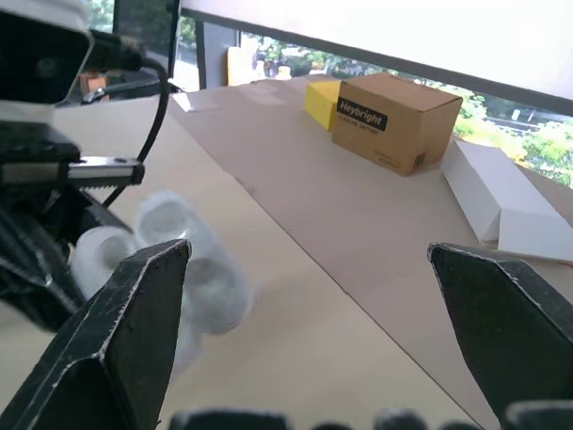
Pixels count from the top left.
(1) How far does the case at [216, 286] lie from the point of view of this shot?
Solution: 4.5 in
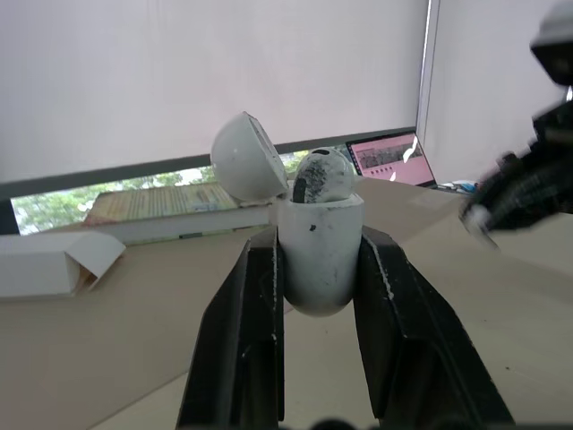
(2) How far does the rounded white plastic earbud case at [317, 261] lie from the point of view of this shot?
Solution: 3.0 in
